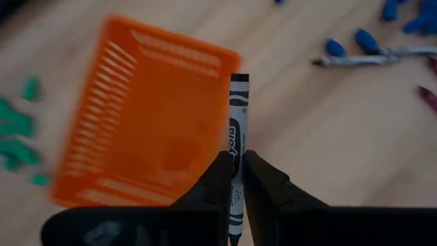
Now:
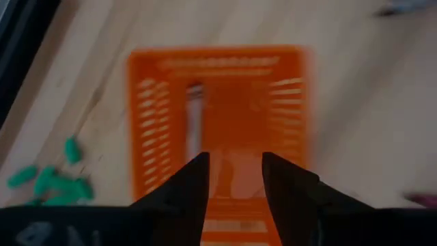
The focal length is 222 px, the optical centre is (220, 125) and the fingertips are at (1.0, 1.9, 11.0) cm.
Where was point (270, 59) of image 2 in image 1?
[217, 58]
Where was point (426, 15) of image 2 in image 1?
[354, 71]
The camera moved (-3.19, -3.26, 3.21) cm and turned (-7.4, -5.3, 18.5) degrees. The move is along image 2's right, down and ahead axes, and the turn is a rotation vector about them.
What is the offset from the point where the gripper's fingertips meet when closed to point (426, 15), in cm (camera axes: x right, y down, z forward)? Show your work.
Match in image 1: (354, 71)
Lens distortion: small
Corrected for the turn = (354, 71) rotated by (7.4, 5.3, -18.5) degrees = (360, -13)
Disparity in x = 360 - 426 = -66 px
Pixels from centre = 360 - 220 = 140 px
Depth = (focal length · move right - pixels from centre · move ahead) / disparity = (222 · (-3.19) - 140 · 3.21) / (-66) = (-708.18 - 449.4) / (-66) = -1157.58 / (-66) = 17.5 cm
Right of the camera ≈ 16.4 cm
Down from the camera ≈ -8.8 cm
Offset = (right, down, depth) - fingertips = (16.4, -8.8, 17.5) - (1.0, 1.9, 11.0) = (15.4, -10.7, 6.5) cm
Between the fingers? no
